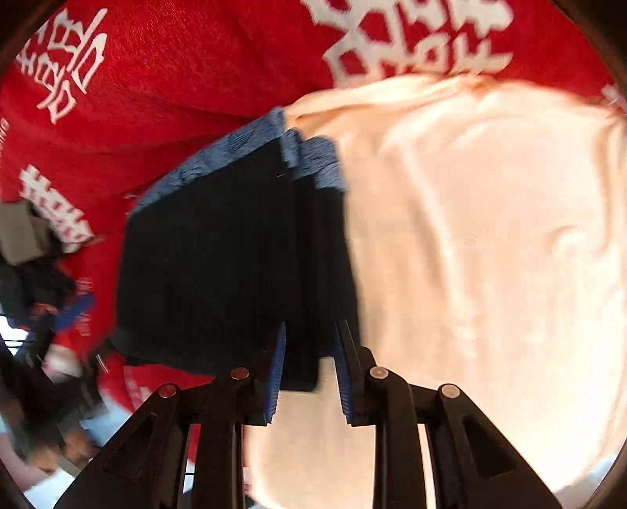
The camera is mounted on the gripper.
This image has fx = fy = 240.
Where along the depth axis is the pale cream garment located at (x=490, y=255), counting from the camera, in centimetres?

~13.1 cm

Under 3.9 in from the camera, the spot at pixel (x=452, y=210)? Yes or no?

no

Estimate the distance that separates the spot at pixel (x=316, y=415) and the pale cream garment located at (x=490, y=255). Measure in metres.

~0.174 m

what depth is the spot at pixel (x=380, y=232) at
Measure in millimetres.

~169 mm

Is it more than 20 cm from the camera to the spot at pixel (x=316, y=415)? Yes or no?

no

